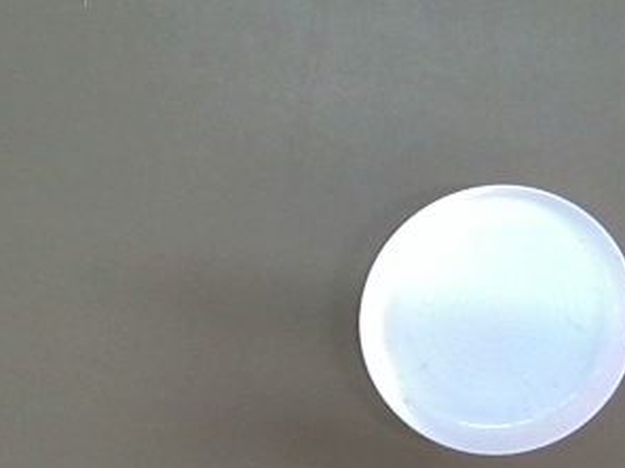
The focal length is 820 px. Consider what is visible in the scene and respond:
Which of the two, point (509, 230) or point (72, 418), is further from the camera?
point (72, 418)

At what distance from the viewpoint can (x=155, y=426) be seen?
59.1cm

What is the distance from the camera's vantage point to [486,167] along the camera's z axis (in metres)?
0.553

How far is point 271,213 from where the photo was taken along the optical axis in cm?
57.0

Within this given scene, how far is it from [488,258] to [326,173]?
0.124m

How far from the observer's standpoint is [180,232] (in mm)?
576

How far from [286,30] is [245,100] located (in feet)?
0.170

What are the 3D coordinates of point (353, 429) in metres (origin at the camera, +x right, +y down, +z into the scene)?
(0.030, 0.141, 0.578)

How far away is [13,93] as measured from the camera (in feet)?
1.897

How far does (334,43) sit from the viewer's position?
555 mm

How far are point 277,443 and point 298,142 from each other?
215mm

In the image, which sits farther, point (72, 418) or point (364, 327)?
point (72, 418)

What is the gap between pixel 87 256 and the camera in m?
0.584

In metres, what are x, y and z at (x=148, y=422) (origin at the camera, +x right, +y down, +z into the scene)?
(-0.120, 0.139, 0.592)

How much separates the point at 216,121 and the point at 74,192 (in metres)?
0.112

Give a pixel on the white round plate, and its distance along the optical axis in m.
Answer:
[497,319], 0.559 m

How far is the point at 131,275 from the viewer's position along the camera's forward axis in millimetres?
582
